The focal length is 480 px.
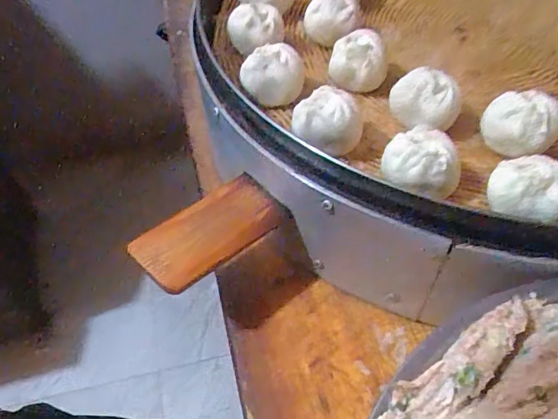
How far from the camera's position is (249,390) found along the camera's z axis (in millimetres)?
281

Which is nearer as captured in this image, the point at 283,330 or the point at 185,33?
the point at 283,330

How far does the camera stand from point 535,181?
0.794 ft

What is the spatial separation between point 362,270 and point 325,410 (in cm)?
8.3

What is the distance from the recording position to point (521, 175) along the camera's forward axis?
0.244m

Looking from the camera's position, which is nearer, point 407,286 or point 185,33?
point 407,286

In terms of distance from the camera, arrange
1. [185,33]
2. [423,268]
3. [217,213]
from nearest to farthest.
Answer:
[423,268] → [217,213] → [185,33]

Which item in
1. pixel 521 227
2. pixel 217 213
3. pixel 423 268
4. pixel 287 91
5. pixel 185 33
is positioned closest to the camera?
pixel 521 227

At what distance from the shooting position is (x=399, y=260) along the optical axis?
26.5cm

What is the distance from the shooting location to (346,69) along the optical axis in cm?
31.4

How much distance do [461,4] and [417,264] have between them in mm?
241

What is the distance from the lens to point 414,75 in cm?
29.7

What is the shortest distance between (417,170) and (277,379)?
145 mm

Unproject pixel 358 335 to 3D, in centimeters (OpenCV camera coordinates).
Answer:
(4.9, 7.8, 30.1)

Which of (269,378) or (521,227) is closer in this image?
(521,227)

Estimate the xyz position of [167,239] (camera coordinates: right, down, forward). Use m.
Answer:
(-0.064, 0.017, 0.275)

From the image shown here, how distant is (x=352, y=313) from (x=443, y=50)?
212mm

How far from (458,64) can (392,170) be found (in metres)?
0.148

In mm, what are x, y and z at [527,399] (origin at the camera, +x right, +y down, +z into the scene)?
(91, 69, 175)

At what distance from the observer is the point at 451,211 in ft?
0.745

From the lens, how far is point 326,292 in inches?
12.55

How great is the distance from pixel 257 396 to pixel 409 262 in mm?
117

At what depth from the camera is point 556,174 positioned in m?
0.242
